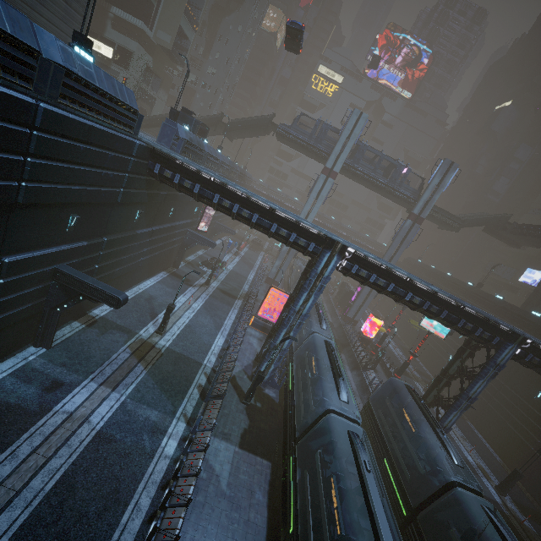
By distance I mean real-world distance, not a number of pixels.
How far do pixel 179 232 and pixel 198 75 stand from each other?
150ft

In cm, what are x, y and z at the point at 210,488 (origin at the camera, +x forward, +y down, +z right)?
(1229, 989, -271)

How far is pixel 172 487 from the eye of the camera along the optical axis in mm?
10445

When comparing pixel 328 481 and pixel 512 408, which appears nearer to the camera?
pixel 328 481

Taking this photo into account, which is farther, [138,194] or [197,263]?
[197,263]

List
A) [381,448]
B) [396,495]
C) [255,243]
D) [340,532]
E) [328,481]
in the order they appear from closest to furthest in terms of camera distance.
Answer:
1. [340,532]
2. [328,481]
3. [396,495]
4. [381,448]
5. [255,243]

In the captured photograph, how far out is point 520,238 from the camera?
132 ft

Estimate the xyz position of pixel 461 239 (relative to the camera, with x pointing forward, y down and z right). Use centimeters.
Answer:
(7150, -816, 5039)

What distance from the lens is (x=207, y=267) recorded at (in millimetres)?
34969

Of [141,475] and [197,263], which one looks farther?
[197,263]

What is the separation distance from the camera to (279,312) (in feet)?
113

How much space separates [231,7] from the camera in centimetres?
5275

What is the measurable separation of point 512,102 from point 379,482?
96855mm

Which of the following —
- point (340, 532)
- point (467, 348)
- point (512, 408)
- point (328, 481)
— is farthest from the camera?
point (512, 408)

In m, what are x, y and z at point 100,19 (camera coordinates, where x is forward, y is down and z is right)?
(37.03, -34.31, -23.32)

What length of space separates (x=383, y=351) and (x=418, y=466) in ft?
59.8

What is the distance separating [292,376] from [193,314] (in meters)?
10.7

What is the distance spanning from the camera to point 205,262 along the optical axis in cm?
3597

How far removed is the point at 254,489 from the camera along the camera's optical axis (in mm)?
13109

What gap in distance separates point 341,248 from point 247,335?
43.8 feet

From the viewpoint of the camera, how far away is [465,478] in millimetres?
21625

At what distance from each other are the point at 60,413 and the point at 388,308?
60.0m

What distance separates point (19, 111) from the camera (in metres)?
8.45
